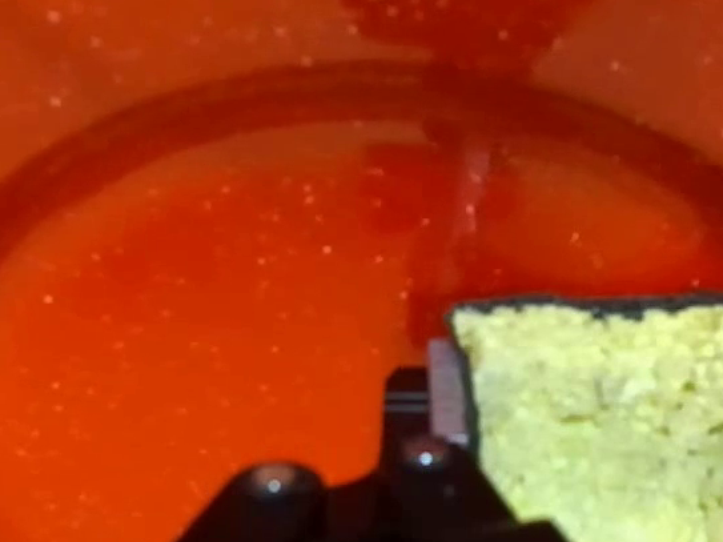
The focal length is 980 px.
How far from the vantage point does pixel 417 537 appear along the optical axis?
109 mm

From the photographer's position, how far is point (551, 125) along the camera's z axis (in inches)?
5.66

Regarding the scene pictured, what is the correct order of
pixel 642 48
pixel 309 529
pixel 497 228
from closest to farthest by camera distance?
pixel 309 529 → pixel 642 48 → pixel 497 228

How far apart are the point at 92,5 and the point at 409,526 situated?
0.083m

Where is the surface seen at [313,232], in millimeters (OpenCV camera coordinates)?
(-8, -6, 159)

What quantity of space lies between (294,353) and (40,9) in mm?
69

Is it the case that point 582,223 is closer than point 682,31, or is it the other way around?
point 682,31

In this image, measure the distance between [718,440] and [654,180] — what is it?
0.042 metres

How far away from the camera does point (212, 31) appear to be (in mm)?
140

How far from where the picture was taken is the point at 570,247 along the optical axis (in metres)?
0.154

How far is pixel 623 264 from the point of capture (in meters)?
0.154

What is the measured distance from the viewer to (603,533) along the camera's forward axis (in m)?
0.155

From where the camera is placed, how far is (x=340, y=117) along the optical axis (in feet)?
0.481

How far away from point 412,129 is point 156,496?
9.6 cm

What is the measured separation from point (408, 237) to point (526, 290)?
0.021 m

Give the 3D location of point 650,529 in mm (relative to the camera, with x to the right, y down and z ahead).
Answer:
(47, 42, 154)

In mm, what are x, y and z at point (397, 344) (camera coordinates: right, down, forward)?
(6, 13, 169)

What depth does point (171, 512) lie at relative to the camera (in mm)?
199

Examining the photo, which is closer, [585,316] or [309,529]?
[309,529]

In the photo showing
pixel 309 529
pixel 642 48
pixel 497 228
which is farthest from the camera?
pixel 497 228

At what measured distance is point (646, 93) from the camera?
13.8 centimetres

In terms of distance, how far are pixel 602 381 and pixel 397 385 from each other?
0.104 feet

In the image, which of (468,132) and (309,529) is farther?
(468,132)
